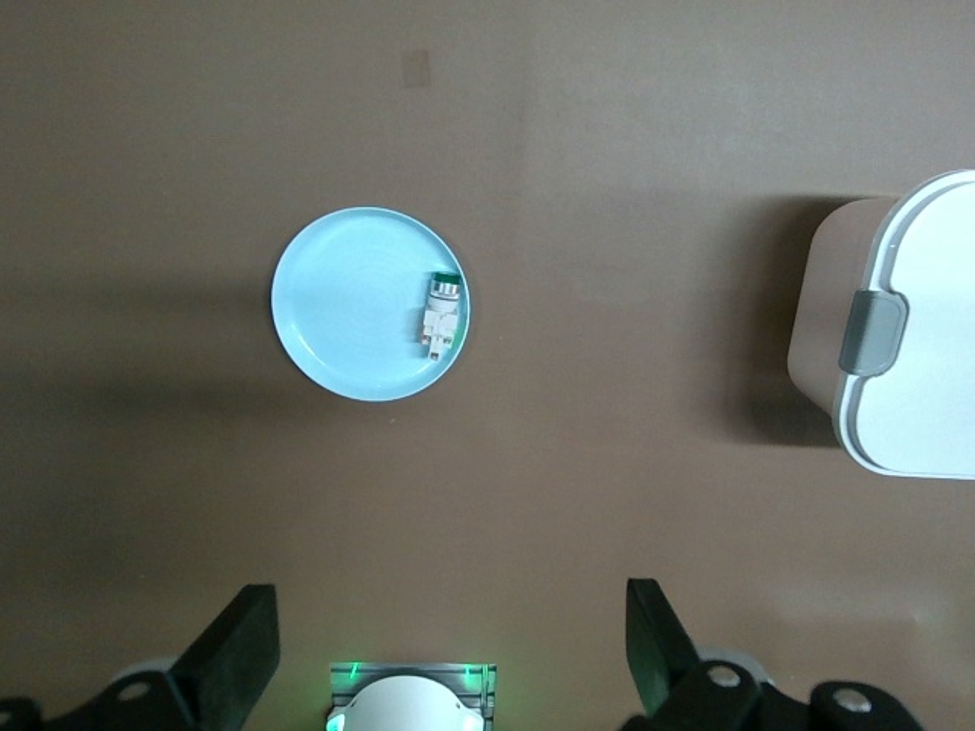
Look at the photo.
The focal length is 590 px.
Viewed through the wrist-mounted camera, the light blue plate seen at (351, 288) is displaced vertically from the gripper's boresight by 10.6 centimetres up.
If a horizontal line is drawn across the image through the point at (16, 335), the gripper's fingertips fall below it.
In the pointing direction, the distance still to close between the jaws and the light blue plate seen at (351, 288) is 40.9 centimetres.
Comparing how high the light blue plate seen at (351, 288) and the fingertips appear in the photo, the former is higher.
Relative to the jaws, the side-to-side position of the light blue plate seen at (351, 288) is 12.5 centimetres to the left.
